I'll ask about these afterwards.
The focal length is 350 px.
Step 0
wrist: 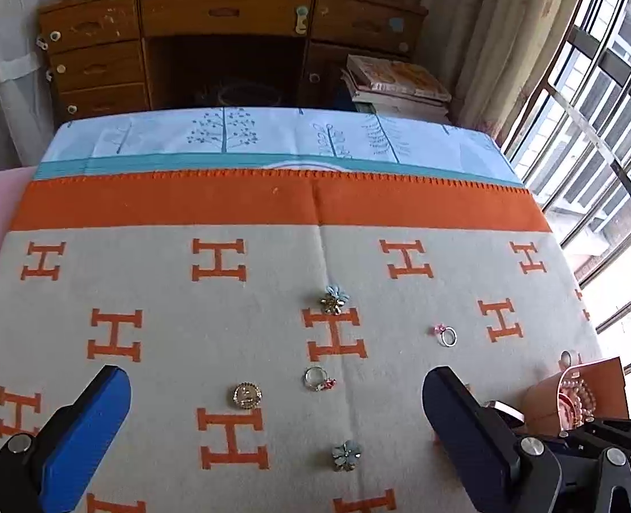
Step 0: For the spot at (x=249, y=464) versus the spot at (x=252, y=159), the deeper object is the spot at (x=252, y=159).
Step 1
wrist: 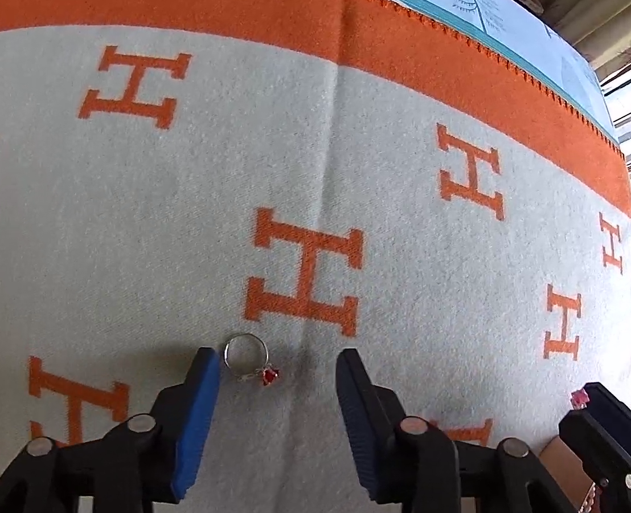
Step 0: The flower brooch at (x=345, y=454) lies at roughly 22 cm from the camera.
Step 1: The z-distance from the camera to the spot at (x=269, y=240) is 14 cm.
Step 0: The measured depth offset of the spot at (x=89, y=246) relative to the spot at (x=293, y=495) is 8 cm.
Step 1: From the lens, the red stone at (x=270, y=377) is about 12 cm away.
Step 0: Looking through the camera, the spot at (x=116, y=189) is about 32 cm away.
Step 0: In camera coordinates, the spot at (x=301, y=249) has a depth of 31 cm.
